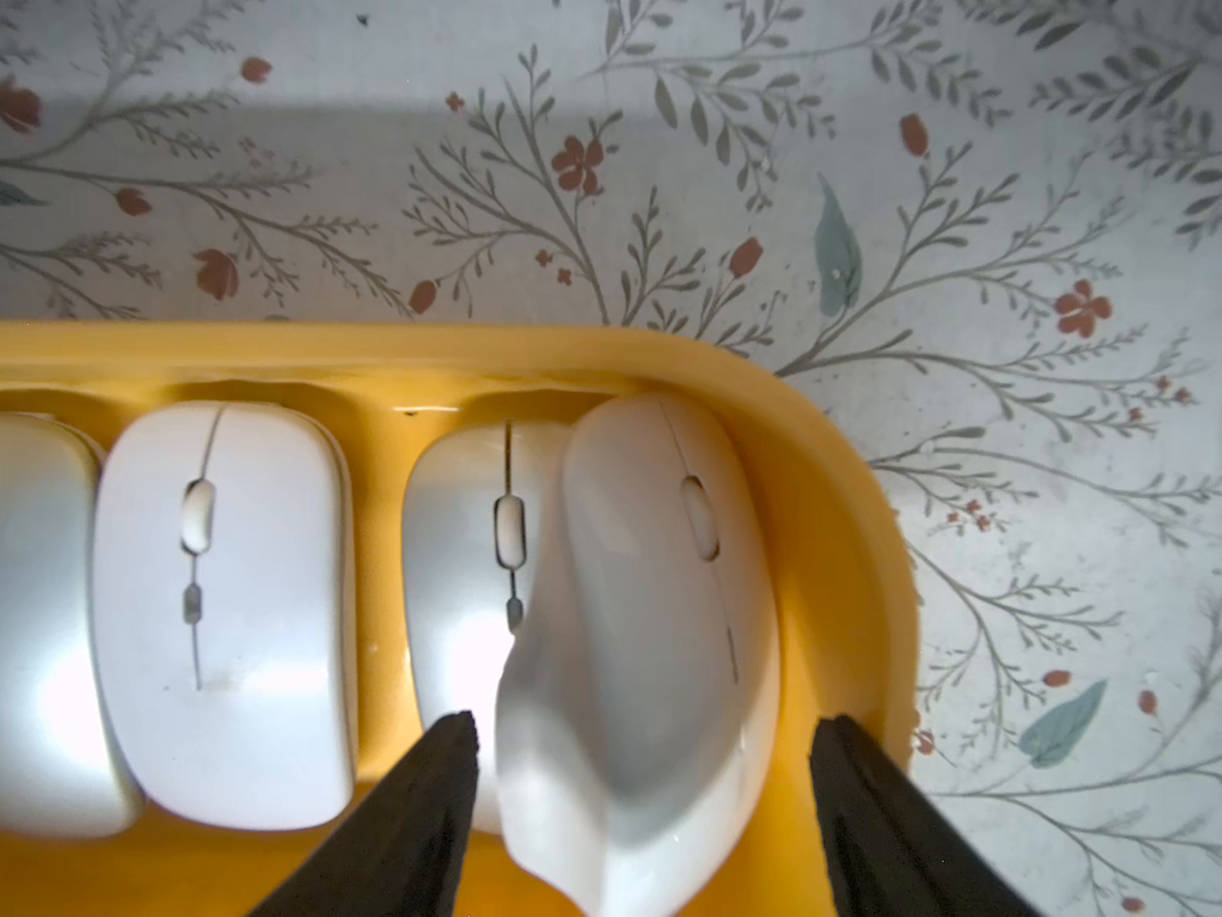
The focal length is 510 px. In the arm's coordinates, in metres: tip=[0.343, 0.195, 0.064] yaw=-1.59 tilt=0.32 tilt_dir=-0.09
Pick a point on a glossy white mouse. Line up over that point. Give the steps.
Glossy white mouse: pixel (640, 682)
Where the gripper would land: (654, 737)
Gap right in the image ≈ -0.002 m
Gap up in the image ≈ 0.011 m
Image right, in the arm's axes = (cos(yaw), sin(yaw)) = (cos(-1.59), sin(-1.59)) = (-0.019, -1.000)
Image up, in the arm's axes = (-sin(yaw), cos(yaw)) = (1.000, -0.019)
Move = gap right × image right + gap up × image up = -0.002 × (-0.019, -1.000) + 0.011 × (1.000, -0.019) = (0.011, 0.002) m
Target = tip + move = (0.343, 0.195) + (0.011, 0.002) = (0.354, 0.197) m
Distance to move = √(0.011² + 0.002²) = 0.011 m
Lined up before moving (within 0.02 m)? 0.011 < 0.02, so yes
